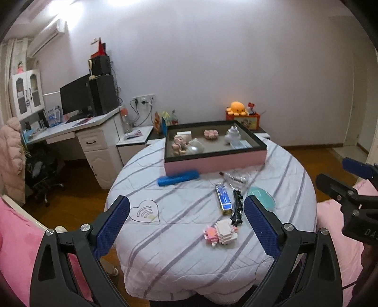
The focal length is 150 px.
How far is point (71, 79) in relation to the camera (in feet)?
3.379

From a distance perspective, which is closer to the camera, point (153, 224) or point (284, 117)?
point (153, 224)

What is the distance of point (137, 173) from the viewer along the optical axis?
332 mm

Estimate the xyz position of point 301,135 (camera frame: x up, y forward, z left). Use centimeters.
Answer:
(24.4, 132.8, -138.5)

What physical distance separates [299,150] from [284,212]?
178.7 centimetres

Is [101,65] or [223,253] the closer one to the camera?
[223,253]

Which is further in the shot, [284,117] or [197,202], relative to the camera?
[284,117]

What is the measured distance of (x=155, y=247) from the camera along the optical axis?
0.582ft

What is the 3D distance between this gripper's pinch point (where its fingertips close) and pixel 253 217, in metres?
0.064

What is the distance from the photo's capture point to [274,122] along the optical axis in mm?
1272

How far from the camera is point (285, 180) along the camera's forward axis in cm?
26.3

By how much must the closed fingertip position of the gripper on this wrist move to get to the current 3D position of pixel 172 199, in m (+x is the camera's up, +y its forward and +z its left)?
(-0.044, 0.127, 0.025)

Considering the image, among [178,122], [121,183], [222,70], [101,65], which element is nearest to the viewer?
[121,183]

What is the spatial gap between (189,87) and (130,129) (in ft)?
2.095

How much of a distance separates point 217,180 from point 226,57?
1150 millimetres

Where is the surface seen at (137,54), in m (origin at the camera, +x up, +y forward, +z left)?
(0.872, 0.980, 0.416)

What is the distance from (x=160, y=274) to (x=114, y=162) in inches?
41.02

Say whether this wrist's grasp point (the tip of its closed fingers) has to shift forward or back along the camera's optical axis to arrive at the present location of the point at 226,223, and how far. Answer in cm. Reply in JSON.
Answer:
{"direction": "forward", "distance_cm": 5.8}

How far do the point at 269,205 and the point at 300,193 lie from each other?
4.75 inches

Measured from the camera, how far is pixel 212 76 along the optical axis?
108.0cm

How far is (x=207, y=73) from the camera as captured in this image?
3.522ft

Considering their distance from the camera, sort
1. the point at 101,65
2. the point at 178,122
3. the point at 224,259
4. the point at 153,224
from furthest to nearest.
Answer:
the point at 178,122, the point at 101,65, the point at 153,224, the point at 224,259

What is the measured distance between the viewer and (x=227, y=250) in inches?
6.42

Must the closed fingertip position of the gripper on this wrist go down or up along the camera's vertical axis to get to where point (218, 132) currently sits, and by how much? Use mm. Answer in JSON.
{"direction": "up", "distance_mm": 116}

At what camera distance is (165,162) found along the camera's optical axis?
11.75 inches

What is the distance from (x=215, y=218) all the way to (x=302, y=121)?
5.600ft

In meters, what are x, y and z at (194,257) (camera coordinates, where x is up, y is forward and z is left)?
(-0.136, 0.161, -0.012)
